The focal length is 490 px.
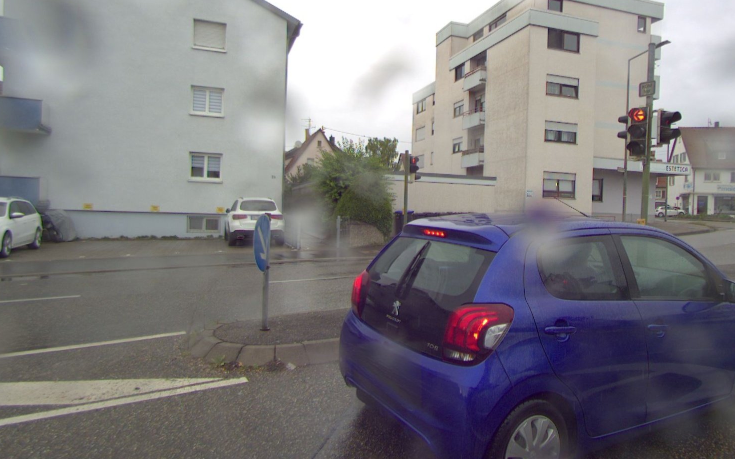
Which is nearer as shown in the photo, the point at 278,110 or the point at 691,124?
the point at 278,110

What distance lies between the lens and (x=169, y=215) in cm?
2037

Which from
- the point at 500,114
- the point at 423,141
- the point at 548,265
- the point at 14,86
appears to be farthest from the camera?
the point at 423,141

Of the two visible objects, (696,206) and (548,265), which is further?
(696,206)

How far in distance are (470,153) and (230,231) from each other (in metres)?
22.4

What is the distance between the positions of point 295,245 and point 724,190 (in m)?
71.3

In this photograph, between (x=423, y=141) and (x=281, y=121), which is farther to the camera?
(x=423, y=141)

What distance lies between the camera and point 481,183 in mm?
21181

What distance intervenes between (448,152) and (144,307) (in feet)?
84.9

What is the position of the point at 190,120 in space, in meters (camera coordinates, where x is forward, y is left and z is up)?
(20.32, 7.19, 4.29)

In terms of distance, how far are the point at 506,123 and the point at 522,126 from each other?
1885mm

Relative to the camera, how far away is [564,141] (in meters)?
30.2

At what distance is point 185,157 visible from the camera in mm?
20357

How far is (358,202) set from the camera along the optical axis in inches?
666

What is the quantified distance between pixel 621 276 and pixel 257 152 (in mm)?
19641

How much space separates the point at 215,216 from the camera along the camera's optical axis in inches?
824

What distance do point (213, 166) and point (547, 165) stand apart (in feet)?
64.8

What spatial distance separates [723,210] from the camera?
61120mm

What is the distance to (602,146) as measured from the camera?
33.1m

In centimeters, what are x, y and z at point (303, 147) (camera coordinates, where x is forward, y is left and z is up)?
(6420, 821, 1025)

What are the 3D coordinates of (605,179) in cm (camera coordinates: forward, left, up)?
(3331, -1647, 332)

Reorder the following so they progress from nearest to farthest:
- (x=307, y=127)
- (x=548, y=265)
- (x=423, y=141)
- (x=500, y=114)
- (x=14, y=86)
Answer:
(x=548, y=265)
(x=14, y=86)
(x=500, y=114)
(x=423, y=141)
(x=307, y=127)

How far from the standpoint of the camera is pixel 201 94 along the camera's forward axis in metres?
20.7
